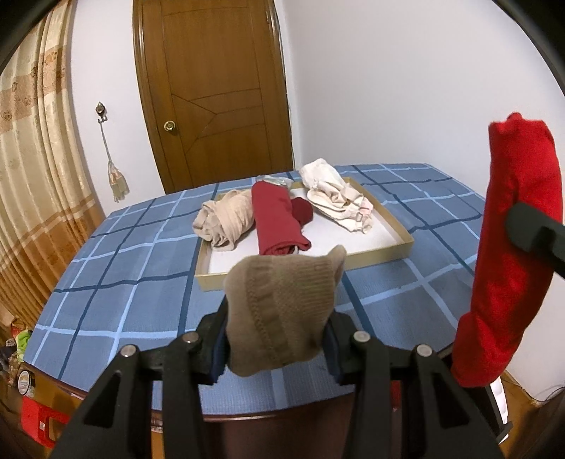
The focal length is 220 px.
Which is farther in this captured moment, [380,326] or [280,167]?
[280,167]

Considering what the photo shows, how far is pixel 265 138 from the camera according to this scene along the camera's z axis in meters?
1.296

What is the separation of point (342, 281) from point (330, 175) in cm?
19.9

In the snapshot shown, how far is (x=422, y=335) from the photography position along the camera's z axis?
0.177 m

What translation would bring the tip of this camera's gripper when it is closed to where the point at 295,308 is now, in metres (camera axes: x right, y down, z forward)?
(0.008, -0.008, -0.049)

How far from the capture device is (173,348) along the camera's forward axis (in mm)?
66

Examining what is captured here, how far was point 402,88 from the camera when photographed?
578 millimetres

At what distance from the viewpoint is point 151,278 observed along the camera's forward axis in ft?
0.975

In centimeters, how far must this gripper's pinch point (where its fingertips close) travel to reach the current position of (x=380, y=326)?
14.4

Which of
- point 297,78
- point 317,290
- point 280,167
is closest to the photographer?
point 317,290

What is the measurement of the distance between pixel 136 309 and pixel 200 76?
1.240 meters

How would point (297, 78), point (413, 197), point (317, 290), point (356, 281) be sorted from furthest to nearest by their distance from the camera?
point (297, 78)
point (413, 197)
point (356, 281)
point (317, 290)

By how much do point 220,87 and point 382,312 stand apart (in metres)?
1.327

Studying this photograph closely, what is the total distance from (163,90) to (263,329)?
1312 mm

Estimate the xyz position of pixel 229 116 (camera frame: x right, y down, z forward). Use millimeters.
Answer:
(-285, -747, 1116)

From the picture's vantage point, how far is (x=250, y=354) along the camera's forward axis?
0.078m

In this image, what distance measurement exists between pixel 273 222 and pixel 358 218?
5.47 inches

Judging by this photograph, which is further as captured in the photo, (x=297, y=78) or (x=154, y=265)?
(x=297, y=78)

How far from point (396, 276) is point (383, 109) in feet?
2.708

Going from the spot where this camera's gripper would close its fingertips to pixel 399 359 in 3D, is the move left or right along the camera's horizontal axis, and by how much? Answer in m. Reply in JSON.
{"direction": "right", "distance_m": 0.048}

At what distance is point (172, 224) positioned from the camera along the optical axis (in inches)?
16.80

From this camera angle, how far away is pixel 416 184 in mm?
478

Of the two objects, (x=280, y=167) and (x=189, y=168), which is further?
(x=280, y=167)

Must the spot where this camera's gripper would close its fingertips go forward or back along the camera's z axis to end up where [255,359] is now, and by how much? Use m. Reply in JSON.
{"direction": "back", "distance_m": 0.052}

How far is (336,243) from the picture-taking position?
323mm

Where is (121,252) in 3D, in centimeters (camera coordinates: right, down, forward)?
(-32.3, 2.4, 36.4)

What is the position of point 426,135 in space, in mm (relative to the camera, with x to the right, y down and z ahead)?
(562, -398, 593)
